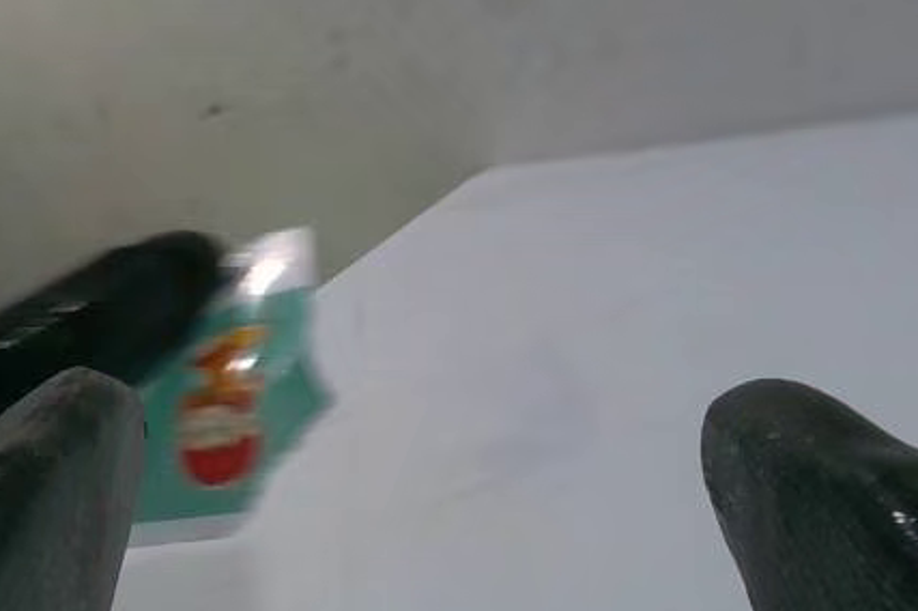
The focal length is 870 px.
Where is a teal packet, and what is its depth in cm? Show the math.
Pixel: (231, 405)
Edge pixels: (174, 357), (295, 438)
Size in pixels = √((295 − 174)² + (438 − 357)²) = 146 px
True size ≈ 3.7 cm
Distance = focal length × true size / size in pixels = 870 × 3.7 / 146 = 22.0 cm
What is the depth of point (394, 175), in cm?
88.5
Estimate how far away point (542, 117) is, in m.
0.809
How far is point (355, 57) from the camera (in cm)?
85.0
